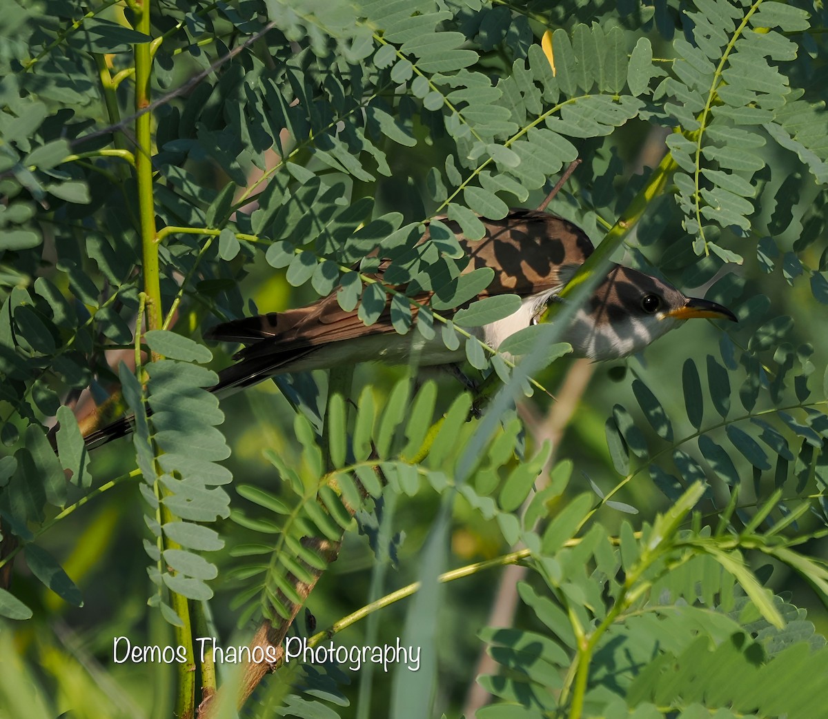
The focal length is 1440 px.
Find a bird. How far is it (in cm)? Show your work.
Location: (517, 273)
Edge pixels: (90, 437), (726, 308)
Size in pixels = √((726 - 90)² + (437 - 308)²) = 649 px
Actual size ≈ 26.0 cm
Depth = focal length · actual size / size in pixels = 1440 · 26.0 / 649 = 57.7 cm
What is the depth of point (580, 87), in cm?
43.6
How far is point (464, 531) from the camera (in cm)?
66.6
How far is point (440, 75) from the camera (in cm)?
40.7
